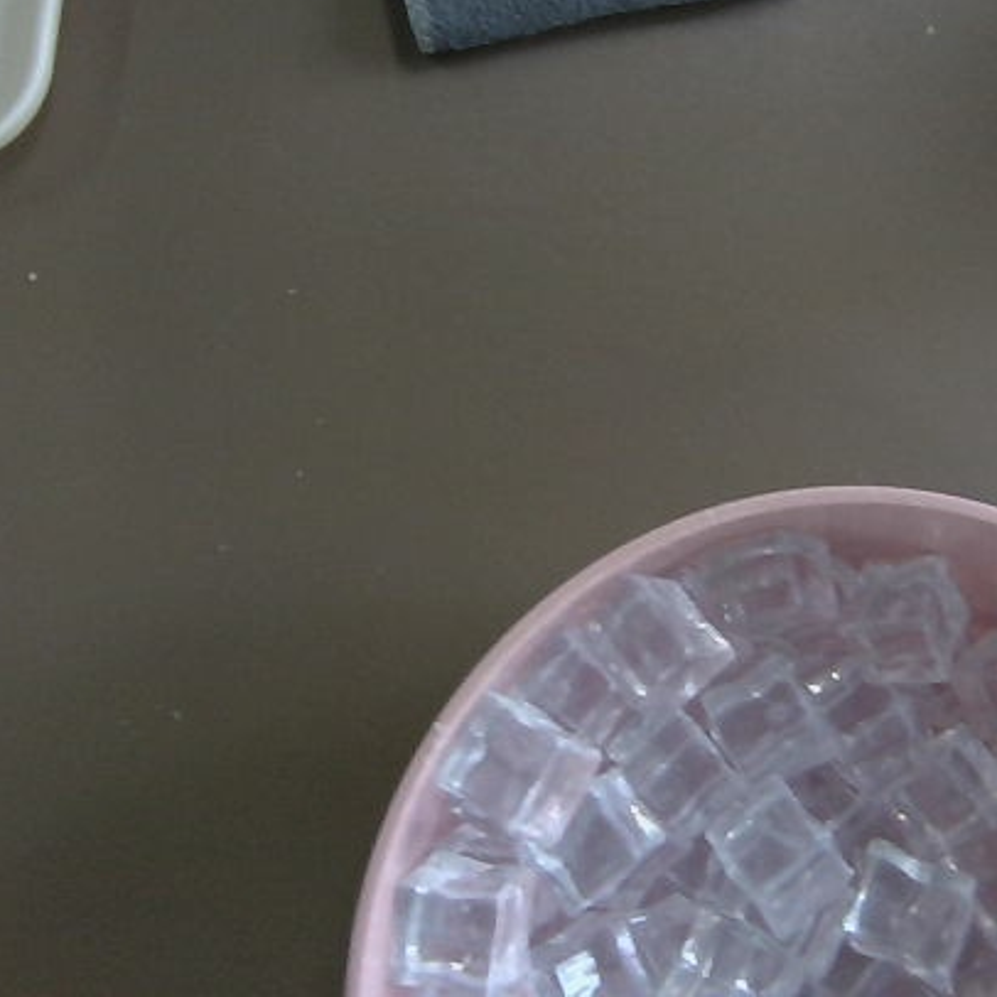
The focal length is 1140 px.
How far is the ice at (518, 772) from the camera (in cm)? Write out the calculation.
True span: about 2.9 cm
Endpoints: (457, 734), (573, 807)
Apparent span = sqrt((573 - 457)^2 + (807 - 734)^2) = 137 px
Depth = focal length * true span / apparent span = 1140 * 2.9 / 137 = 24.1 cm
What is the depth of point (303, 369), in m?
0.329
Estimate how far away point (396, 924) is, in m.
0.226
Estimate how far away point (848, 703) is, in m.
0.271
